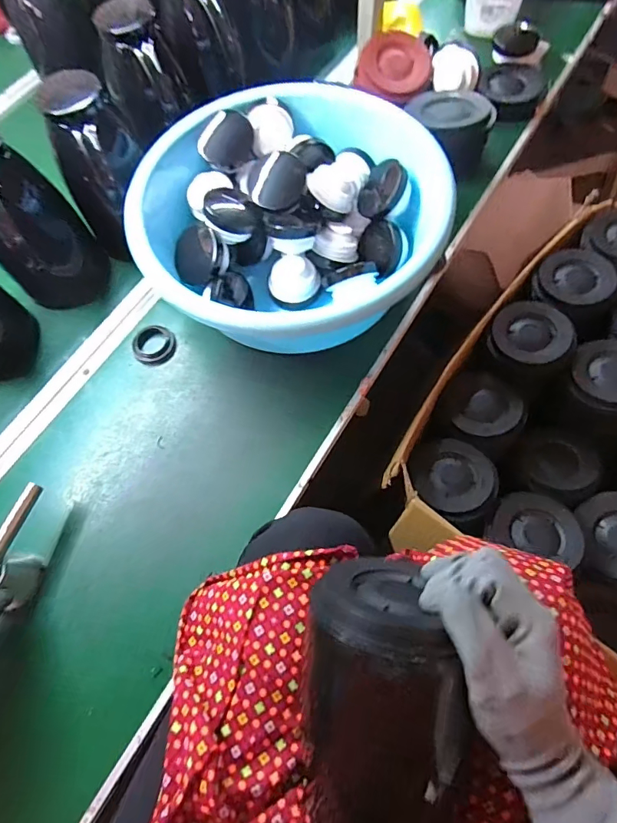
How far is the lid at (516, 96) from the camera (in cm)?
75.7
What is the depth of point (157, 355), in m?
0.600
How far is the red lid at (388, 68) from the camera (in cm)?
75.1
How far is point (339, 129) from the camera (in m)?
0.547
